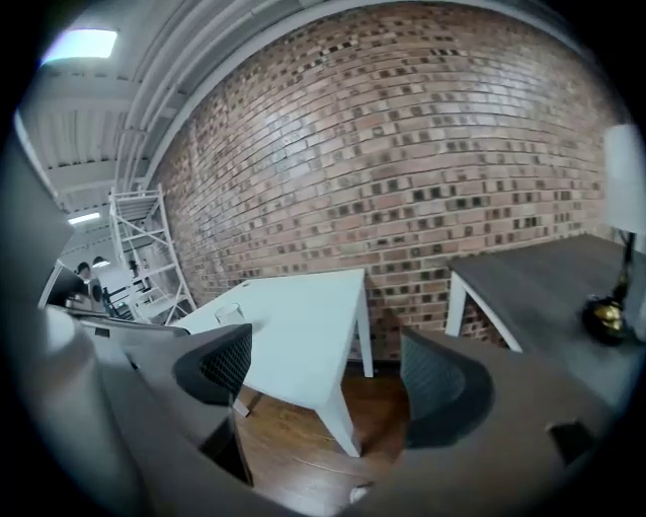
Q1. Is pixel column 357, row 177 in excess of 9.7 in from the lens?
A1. Yes.

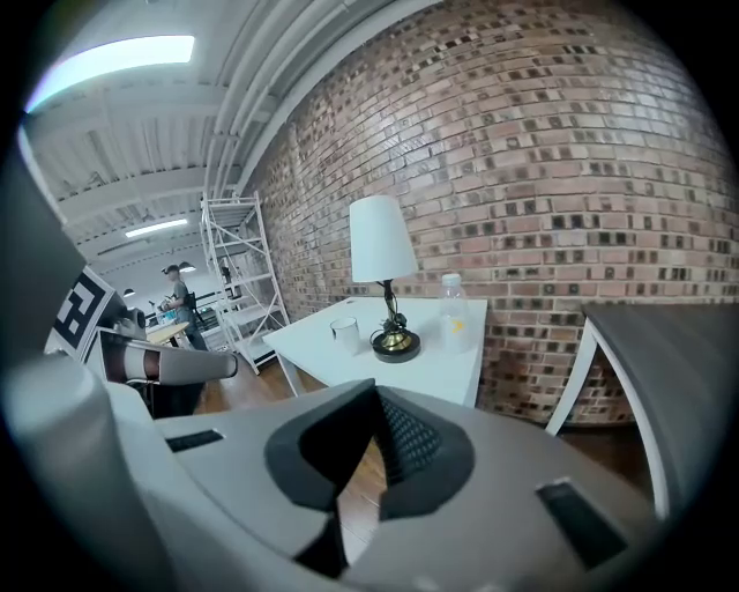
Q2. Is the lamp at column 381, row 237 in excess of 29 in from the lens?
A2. No.

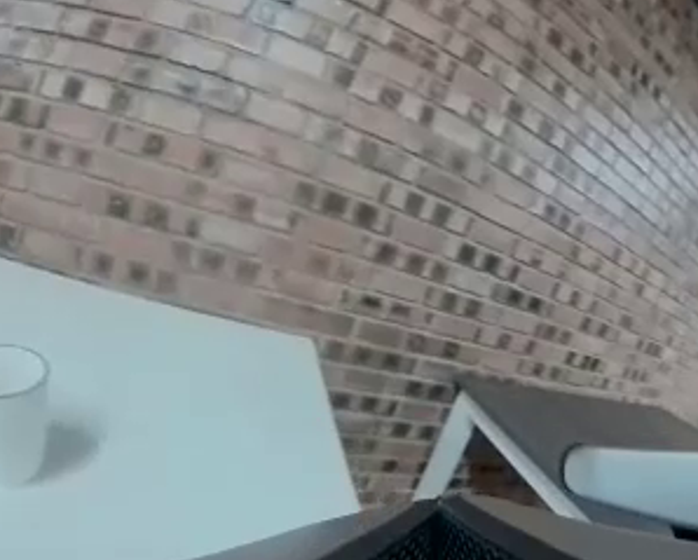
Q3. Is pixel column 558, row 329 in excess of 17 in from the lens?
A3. Yes.

